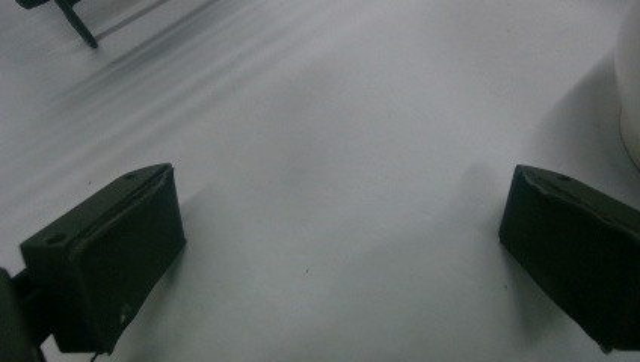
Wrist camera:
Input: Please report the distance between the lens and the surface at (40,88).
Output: Estimated at 11.7 cm.
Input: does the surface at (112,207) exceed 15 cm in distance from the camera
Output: no
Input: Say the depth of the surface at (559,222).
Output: Estimated at 6.9 cm.
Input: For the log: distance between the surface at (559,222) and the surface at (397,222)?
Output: My estimate is 4.2 cm.
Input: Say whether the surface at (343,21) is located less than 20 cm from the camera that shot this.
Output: yes
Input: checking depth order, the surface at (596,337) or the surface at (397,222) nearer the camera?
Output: The surface at (596,337) is closer.
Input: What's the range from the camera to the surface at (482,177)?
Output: Estimated at 10.7 cm.
